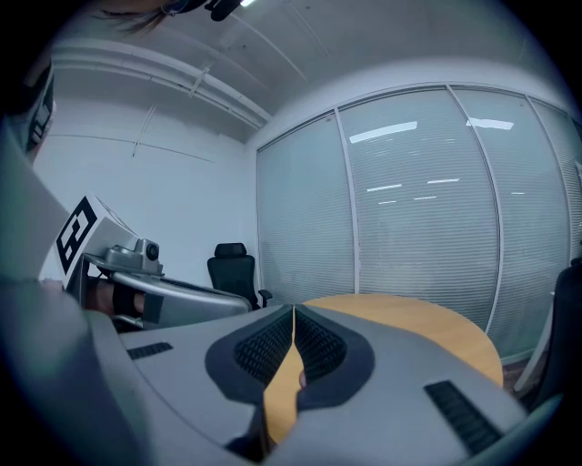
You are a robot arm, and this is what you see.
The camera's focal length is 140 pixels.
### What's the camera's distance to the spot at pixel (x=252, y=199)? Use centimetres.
160.6 centimeters.

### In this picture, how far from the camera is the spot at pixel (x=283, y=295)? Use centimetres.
139.4 centimeters.

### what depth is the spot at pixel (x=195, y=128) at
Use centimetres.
120.8 centimeters.

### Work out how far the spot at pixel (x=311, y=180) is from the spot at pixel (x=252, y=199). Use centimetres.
79.2 centimeters.

